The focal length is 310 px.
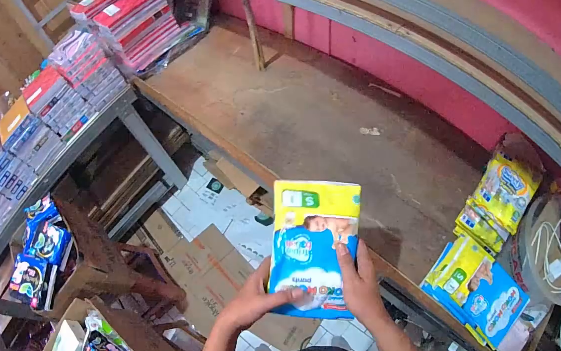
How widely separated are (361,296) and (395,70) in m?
0.763

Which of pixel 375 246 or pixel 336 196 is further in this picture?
pixel 375 246

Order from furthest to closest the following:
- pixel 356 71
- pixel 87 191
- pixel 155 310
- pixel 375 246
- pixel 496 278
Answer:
1. pixel 87 191
2. pixel 155 310
3. pixel 356 71
4. pixel 375 246
5. pixel 496 278

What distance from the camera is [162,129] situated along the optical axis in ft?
4.390

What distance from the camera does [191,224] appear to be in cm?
158.2

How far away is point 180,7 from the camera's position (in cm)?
116.3

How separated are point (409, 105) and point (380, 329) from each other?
0.730 metres

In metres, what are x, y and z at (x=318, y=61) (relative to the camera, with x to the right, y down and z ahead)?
(0.134, -0.393, 0.994)

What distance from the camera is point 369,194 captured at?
767 millimetres

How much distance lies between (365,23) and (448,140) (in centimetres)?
54.3

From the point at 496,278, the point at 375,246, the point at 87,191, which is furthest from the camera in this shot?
the point at 87,191

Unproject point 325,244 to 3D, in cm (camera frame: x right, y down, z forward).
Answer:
(6.9, 10.4, 44.7)

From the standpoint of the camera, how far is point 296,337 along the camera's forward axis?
1284mm

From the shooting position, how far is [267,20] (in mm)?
1048

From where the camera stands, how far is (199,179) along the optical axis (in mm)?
1716

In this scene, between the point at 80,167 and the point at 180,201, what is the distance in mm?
627

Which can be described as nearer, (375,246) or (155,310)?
(375,246)

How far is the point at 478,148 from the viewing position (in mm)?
809

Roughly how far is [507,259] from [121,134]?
176.0 centimetres

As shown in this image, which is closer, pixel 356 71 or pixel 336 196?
pixel 336 196

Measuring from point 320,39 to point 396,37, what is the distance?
594mm

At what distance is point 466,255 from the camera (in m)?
0.548

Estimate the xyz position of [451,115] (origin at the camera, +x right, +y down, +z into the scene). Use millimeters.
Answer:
(551, -197, 857)
